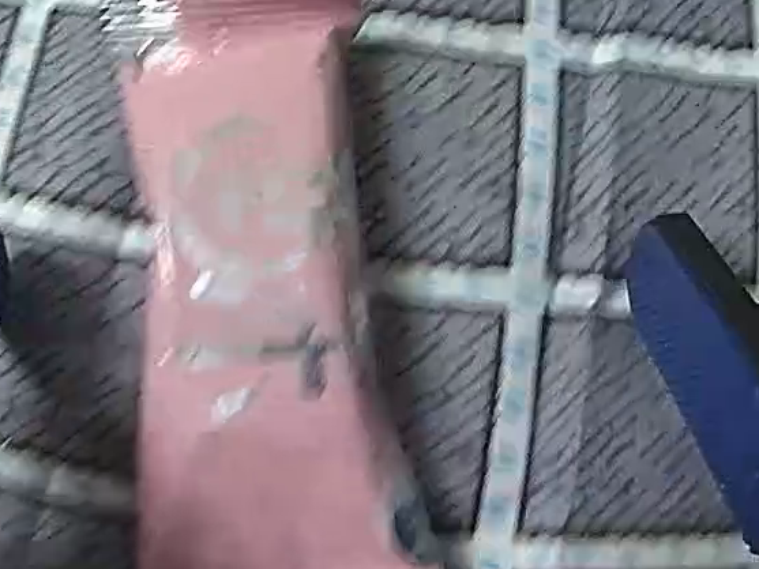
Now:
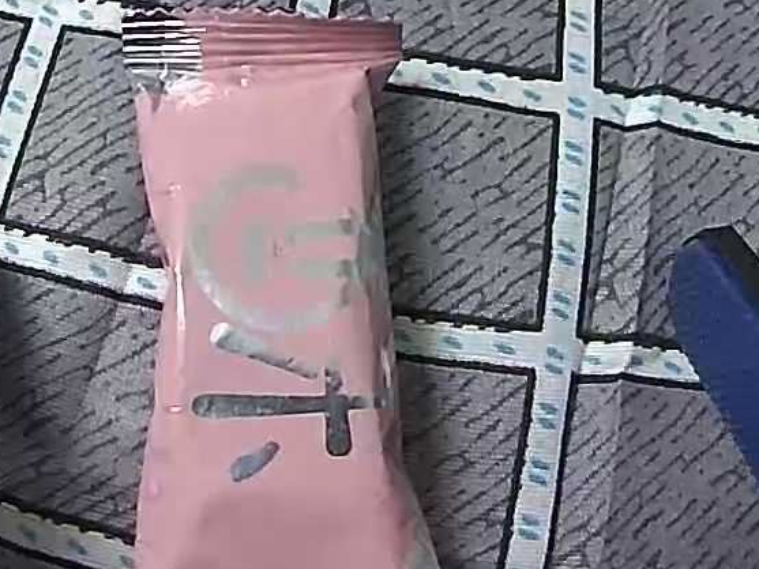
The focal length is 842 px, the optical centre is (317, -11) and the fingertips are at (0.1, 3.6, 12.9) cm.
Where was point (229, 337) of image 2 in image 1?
[211, 288]
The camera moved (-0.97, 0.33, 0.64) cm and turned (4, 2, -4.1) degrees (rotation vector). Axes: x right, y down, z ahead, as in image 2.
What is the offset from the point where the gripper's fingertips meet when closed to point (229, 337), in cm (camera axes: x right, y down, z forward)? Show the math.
In image 1: (211, 288)
Lens distortion: significant, but it mostly cancels in the depth
With the camera's turn undone = (211, 288) rotated by (-4, -2, 4.1) degrees = (154, 348)
Disparity in x = 154 - 229 = -75 px
Pixels from centre = 154 - 317 = -163 px
Depth = (focal length * move right - pixels from centre * move ahead) / disparity = (842 * (-0.97) - (-163) * 0.64) / (-75) = (-816.74 - (-104.32)) / (-75) = -712.42 / (-75) = 9.5 cm
Right of the camera ~ -1.1 cm
Down from the camera ~ 4.2 cm
Offset = (right, down, depth) - fingertips = (-1.1, 4.2, 9.5) - (0.1, 3.6, 12.9) = (-1.2, 0.6, -3.4) cm
Between the fingers? maybe
